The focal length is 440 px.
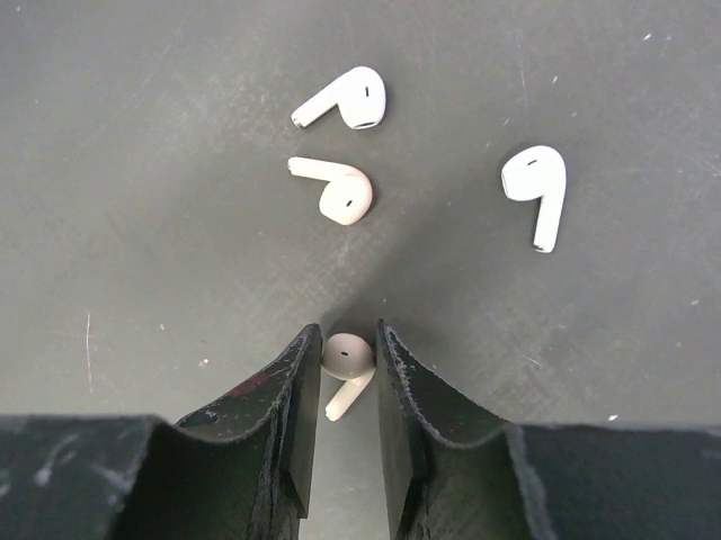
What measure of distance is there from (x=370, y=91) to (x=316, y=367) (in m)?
0.085

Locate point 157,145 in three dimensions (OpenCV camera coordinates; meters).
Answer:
(-0.075, -0.047, 0.161)

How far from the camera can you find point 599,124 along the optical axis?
135 mm

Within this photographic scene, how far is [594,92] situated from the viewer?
13.4 cm

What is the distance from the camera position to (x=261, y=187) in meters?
0.155

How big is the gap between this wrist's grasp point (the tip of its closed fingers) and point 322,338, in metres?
0.012

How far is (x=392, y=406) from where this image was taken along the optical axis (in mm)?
101

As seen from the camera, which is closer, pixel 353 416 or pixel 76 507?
pixel 76 507

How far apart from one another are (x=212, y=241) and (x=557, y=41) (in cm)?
13.2

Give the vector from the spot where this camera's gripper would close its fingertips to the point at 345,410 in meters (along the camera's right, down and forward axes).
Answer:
(-0.002, 0.028, 0.007)

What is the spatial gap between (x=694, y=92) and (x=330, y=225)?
0.118 metres

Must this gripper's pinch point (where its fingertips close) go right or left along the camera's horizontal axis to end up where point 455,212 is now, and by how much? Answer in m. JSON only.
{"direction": "right", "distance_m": 0.035}

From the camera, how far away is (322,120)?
149 mm

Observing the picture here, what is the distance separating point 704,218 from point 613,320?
0.040 metres

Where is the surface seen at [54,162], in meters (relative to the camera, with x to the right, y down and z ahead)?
(-0.119, -0.043, 0.169)

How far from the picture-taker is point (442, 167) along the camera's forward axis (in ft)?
0.472

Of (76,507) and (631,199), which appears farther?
(631,199)

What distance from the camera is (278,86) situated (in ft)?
0.496

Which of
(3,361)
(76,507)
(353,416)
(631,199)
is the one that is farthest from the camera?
(3,361)

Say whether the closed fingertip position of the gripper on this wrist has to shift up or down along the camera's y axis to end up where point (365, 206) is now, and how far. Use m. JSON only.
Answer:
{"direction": "up", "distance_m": 0.041}

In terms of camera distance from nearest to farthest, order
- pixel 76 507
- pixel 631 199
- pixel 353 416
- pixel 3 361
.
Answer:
pixel 76 507 < pixel 631 199 < pixel 353 416 < pixel 3 361

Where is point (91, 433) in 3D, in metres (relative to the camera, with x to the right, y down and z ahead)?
(-0.021, 0.012, 0.033)

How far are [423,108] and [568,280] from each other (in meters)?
0.073

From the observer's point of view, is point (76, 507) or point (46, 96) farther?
point (46, 96)

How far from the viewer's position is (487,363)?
0.483ft

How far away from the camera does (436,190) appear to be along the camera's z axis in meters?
0.145

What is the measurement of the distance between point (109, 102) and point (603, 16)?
6.71 inches
